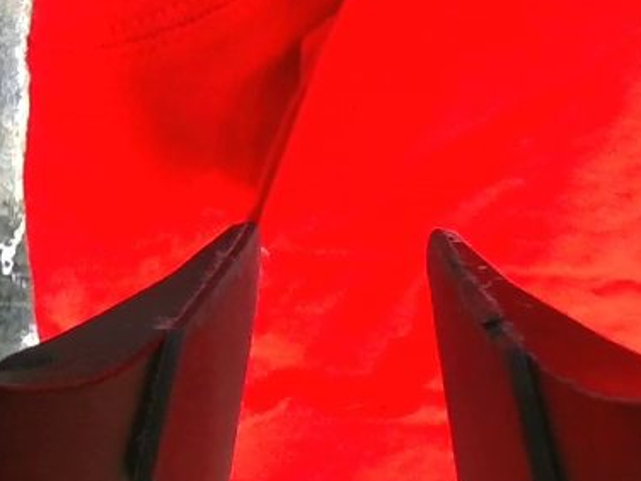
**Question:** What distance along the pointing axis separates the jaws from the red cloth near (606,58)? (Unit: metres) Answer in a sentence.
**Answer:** Along where the gripper points, the separation between its tips and the red cloth near (606,58) is 0.051 m.

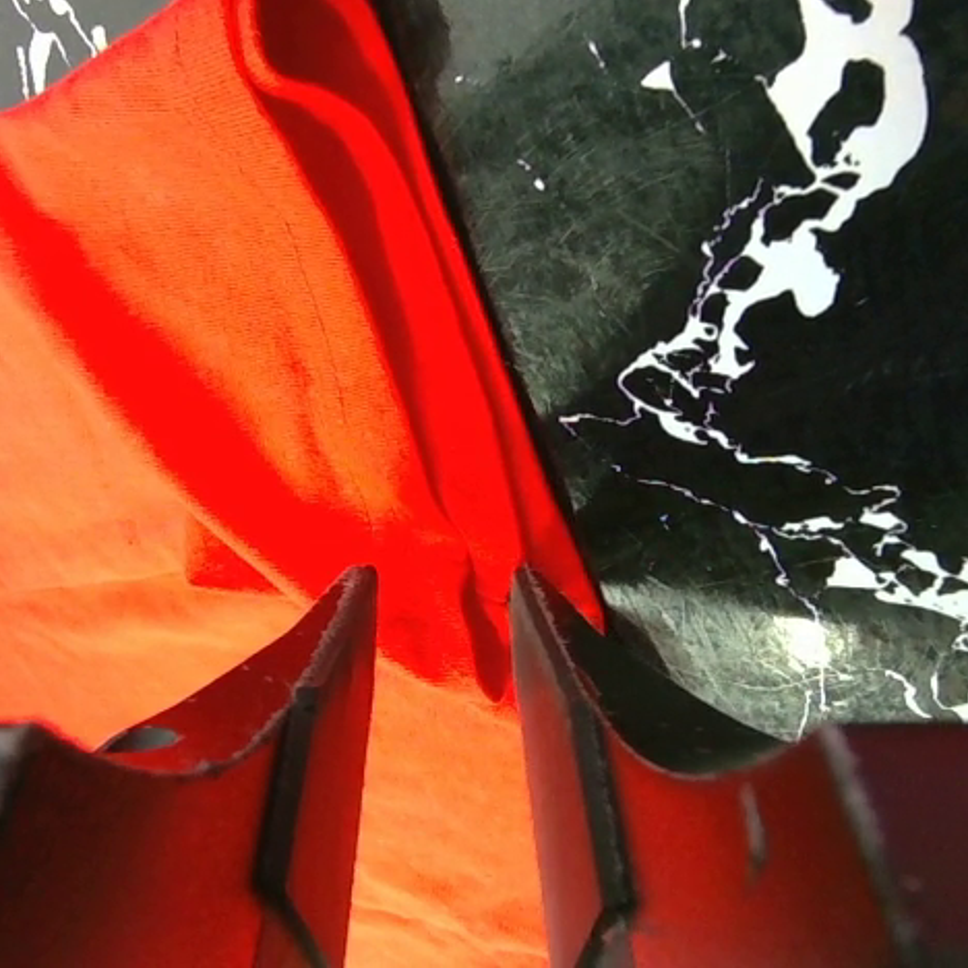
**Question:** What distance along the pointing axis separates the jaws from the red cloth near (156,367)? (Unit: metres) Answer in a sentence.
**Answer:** Along where the gripper points, the separation between its tips and the red cloth near (156,367) is 0.046 m.

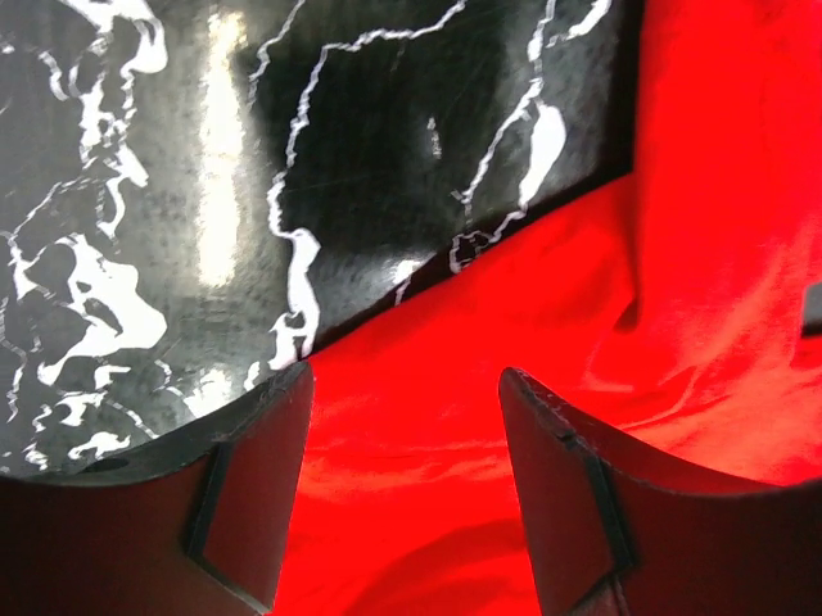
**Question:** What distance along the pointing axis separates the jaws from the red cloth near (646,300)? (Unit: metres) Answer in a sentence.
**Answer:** Along where the gripper points, the separation between its tips and the red cloth near (646,300) is 0.016 m.

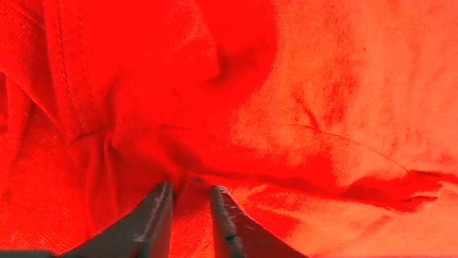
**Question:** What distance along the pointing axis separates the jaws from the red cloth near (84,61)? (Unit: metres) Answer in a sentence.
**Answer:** Along where the gripper points, the separation between its tips and the red cloth near (84,61) is 0.014 m.

